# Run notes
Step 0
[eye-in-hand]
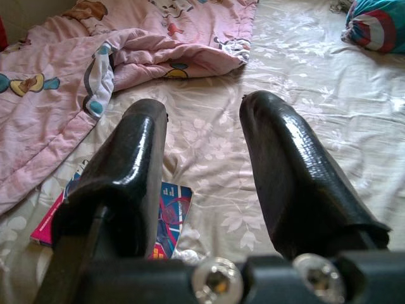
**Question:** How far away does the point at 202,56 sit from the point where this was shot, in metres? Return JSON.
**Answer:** {"value_m": 0.659}

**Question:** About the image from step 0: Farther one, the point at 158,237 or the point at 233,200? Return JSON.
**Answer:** {"value": "point at 233,200"}

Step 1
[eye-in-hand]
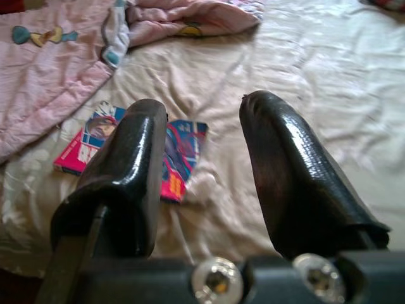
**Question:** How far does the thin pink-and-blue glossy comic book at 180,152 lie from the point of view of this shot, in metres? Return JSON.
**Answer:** {"value_m": 0.409}

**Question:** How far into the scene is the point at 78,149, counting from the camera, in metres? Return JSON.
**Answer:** {"value_m": 0.411}

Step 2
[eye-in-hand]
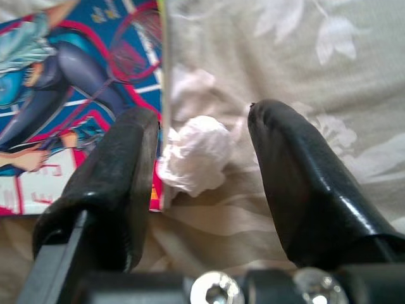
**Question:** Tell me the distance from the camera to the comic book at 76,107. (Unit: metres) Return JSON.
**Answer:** {"value_m": 0.157}

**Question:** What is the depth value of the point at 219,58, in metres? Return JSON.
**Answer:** {"value_m": 0.151}

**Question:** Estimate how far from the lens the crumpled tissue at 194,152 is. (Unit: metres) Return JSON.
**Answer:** {"value_m": 0.119}

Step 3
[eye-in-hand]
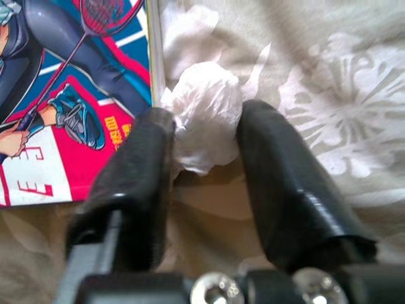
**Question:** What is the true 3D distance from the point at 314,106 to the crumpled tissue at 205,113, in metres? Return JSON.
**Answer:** {"value_m": 0.041}

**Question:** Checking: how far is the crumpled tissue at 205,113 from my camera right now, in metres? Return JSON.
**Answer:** {"value_m": 0.090}

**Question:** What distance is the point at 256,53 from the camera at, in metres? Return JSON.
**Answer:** {"value_m": 0.097}

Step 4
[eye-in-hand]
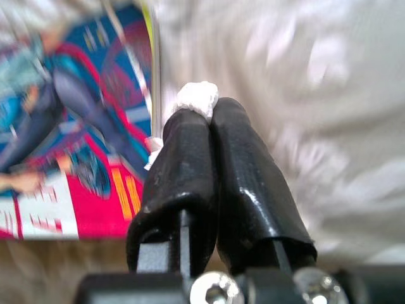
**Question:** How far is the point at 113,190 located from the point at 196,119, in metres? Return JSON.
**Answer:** {"value_m": 0.113}

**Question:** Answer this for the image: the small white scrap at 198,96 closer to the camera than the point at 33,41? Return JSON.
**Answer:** {"value": true}

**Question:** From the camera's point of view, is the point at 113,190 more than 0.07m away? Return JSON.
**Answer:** {"value": true}

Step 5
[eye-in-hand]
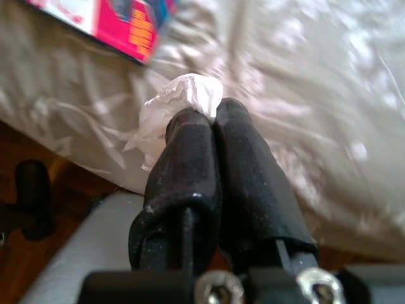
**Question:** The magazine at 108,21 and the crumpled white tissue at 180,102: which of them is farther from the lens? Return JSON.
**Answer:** {"value": "magazine"}

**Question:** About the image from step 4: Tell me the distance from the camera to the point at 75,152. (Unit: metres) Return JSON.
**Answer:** {"value_m": 0.186}

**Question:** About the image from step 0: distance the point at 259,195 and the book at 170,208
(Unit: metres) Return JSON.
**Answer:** {"value_m": 0.348}

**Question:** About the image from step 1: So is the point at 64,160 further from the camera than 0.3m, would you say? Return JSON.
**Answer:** {"value": true}

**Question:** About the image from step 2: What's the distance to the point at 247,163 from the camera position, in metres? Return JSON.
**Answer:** {"value_m": 0.133}

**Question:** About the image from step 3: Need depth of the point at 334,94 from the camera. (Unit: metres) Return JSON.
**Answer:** {"value_m": 0.090}

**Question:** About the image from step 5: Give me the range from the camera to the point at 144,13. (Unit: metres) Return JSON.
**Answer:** {"value_m": 0.216}

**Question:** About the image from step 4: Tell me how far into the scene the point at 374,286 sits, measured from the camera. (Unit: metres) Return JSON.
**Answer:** {"value_m": 0.051}

